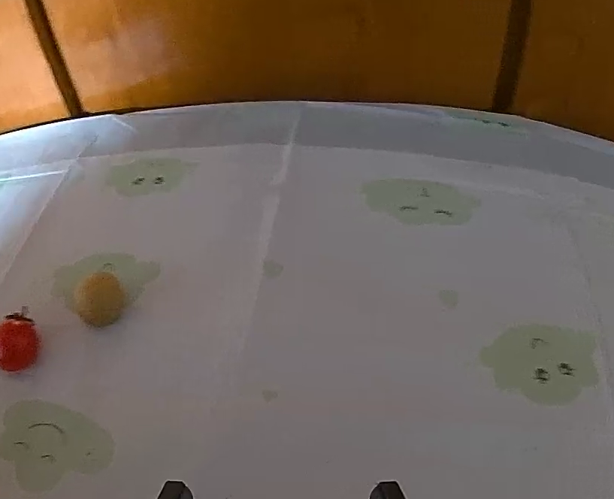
Give me the direct distance from the point at (244, 453) to the point at (171, 111). Report lengths in centimeters. Digits only.
29.5

Is it the case that the point at (244, 453) is closer to the camera than the point at (540, 206)?
yes

Please report the distance between the lens and the point at (515, 368). Report lengths in centimeters. Digits only.
19.6

